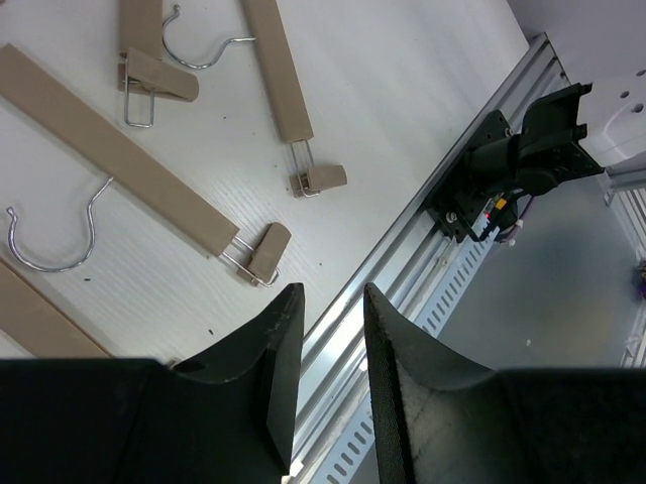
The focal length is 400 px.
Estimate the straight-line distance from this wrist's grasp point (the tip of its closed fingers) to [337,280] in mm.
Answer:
232

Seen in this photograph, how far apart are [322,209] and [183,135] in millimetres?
138

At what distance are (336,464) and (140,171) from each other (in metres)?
0.304

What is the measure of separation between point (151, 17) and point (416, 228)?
1.033 feet

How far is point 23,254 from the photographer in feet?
0.825

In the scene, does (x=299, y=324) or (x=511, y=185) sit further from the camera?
(x=511, y=185)

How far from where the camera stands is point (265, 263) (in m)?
0.322

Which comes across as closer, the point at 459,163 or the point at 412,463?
the point at 412,463

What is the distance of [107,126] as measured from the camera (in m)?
0.270

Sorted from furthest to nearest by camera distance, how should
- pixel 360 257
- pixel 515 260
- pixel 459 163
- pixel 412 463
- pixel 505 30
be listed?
pixel 505 30, pixel 515 260, pixel 459 163, pixel 360 257, pixel 412 463

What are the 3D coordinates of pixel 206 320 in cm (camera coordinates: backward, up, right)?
(-31.1, -6.1, -9.6)

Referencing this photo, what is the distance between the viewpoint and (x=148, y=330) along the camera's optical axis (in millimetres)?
288

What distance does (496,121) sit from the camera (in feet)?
1.698

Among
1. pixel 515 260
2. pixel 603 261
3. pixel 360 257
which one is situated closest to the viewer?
pixel 360 257

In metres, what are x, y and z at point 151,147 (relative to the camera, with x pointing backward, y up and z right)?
(-0.297, 0.072, -0.134)

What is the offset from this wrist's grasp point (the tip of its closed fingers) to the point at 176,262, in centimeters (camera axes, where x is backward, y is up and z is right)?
(-15.2, 0.4, -11.8)

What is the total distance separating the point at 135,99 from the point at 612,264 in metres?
0.766

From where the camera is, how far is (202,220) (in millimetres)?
301

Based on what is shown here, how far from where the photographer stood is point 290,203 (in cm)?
35.8

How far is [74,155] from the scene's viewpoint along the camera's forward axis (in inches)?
10.62

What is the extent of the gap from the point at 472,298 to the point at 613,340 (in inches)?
14.81

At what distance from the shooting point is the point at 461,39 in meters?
0.511

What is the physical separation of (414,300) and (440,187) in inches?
5.28

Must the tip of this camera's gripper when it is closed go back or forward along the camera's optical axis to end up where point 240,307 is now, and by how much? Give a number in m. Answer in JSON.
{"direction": "forward", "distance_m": 0.178}

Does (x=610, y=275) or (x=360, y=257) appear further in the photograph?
(x=610, y=275)

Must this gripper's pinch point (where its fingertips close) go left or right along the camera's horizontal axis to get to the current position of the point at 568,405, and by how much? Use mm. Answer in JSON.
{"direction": "right", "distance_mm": 18}

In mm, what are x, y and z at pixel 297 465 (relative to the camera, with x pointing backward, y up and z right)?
(-341, -194, -27)
